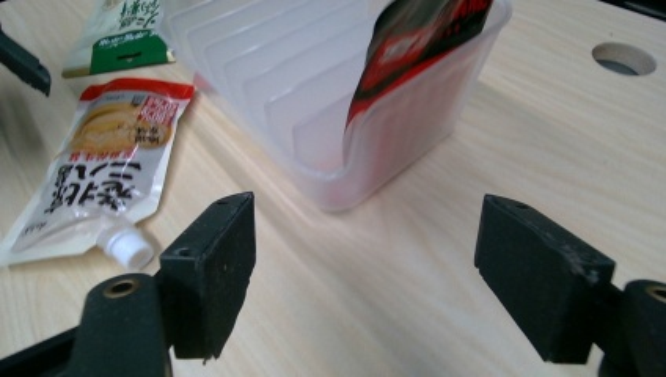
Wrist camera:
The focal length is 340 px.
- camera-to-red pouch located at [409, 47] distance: 145 millimetres
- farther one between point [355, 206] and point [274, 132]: Point [355, 206]
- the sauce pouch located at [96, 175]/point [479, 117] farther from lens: Point [479, 117]
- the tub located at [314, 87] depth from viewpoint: 203 millimetres
